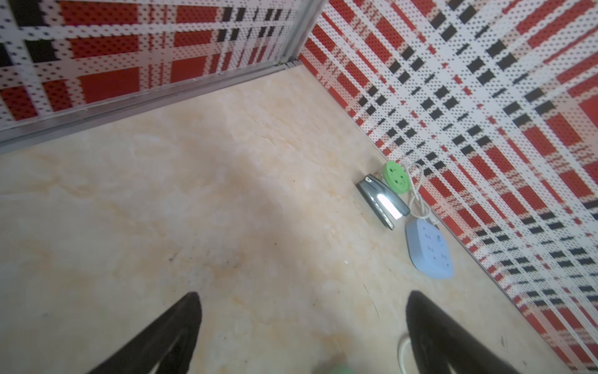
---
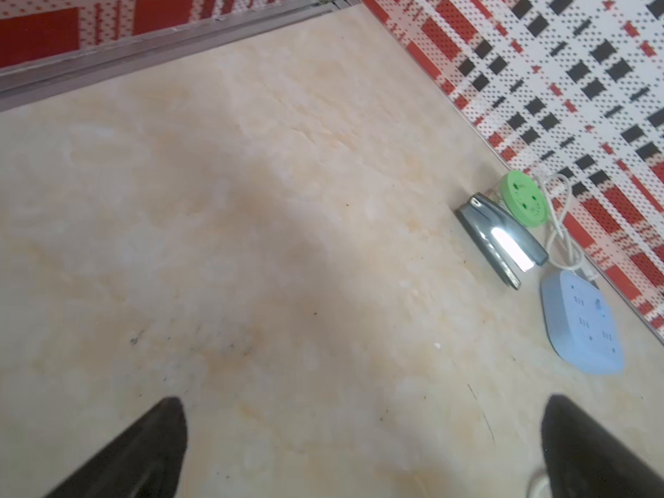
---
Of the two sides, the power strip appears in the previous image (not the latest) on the right.
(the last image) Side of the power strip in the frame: right.
